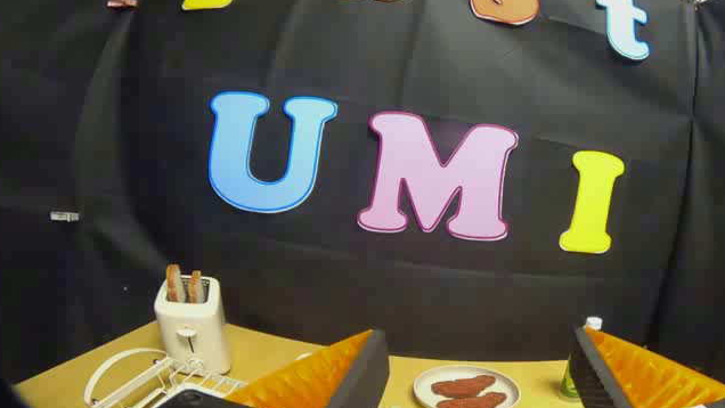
1. What's the depth to the spot at <589, 164>?
0.824 m or so.
2. Length of the straight line joining the plate at <466, 392> and the toaster at <193, 325>?
Close to 0.513 m.
3. what's the real distance the spot at <565, 178> to the spot at <473, 100>
0.327 m or so.
